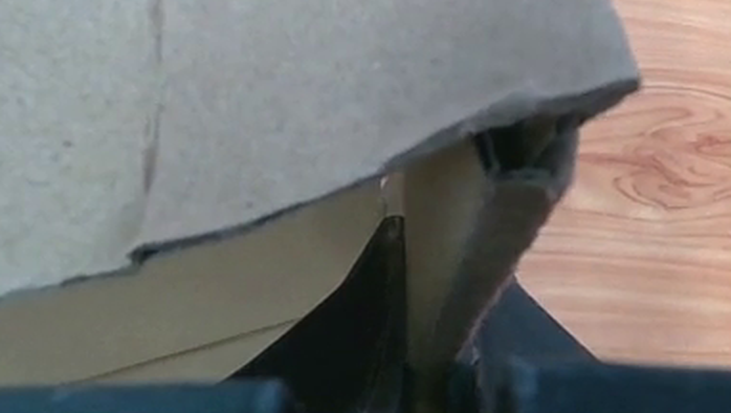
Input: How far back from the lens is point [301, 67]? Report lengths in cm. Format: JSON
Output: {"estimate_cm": 6.2}
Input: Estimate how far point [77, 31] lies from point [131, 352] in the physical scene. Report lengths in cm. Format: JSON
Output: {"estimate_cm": 16.7}
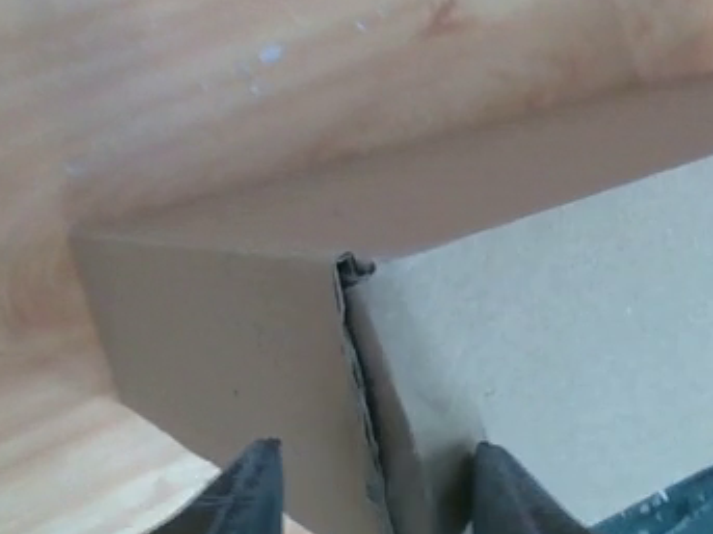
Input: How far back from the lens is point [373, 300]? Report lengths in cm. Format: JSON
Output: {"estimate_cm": 14.4}
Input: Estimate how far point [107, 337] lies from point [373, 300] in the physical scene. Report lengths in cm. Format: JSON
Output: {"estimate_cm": 16.7}
